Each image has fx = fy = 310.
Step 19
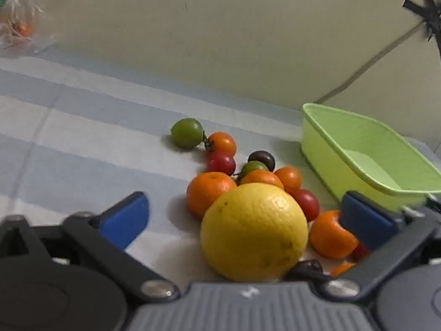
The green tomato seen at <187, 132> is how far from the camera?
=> 291 mm
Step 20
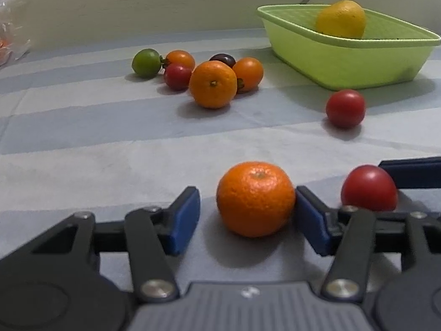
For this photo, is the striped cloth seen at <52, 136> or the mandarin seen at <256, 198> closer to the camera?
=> the mandarin
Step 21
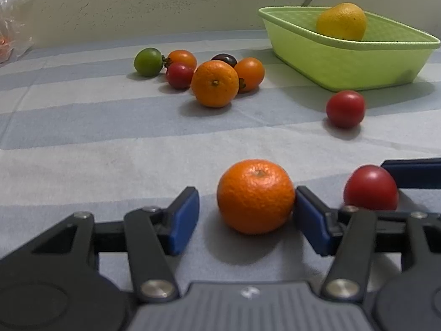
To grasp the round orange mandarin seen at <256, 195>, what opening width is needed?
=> 37 mm
